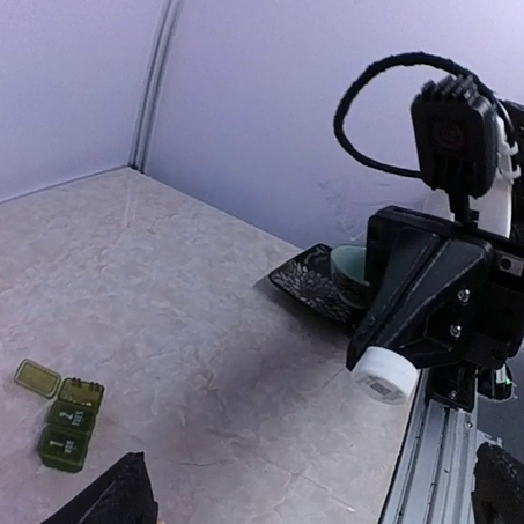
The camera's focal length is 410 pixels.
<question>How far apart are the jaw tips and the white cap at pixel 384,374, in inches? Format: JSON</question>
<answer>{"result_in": 2.5}</answer>
